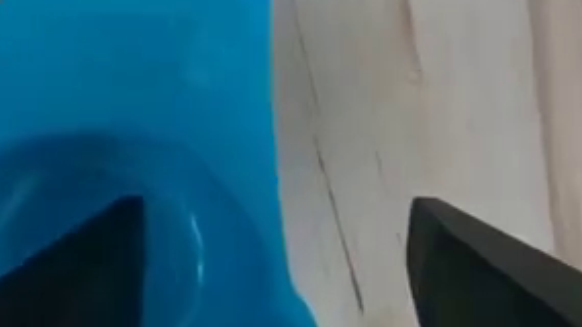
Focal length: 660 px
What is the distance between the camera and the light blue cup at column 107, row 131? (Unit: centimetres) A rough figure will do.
9 centimetres
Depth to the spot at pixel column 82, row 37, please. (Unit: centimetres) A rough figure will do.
9 centimetres
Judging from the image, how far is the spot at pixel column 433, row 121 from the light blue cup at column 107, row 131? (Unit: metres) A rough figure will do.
0.07 metres
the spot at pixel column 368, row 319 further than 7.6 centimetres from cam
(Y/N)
Y
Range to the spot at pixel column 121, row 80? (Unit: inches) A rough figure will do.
4 inches
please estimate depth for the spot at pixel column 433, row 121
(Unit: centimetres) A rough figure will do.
14 centimetres
